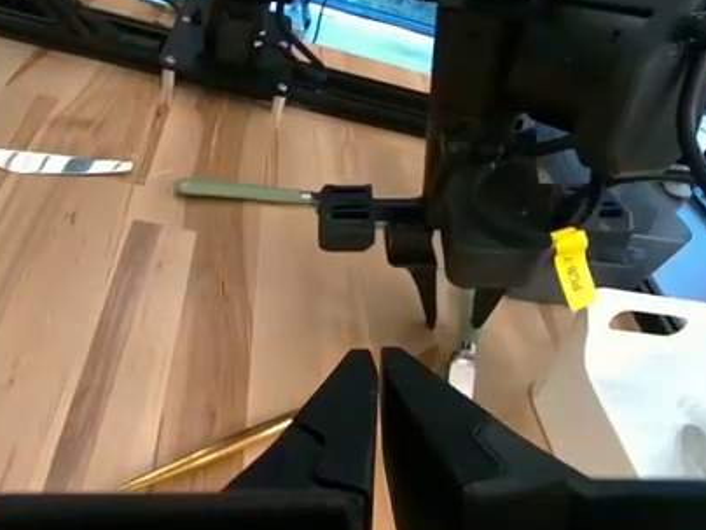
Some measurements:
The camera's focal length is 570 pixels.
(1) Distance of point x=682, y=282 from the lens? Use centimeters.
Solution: 229.6
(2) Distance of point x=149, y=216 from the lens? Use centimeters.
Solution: 39.0
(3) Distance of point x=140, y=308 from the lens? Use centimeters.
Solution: 32.9
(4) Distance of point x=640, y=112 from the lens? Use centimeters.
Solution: 22.2
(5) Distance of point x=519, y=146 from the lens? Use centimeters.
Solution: 29.4
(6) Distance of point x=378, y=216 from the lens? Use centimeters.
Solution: 34.5
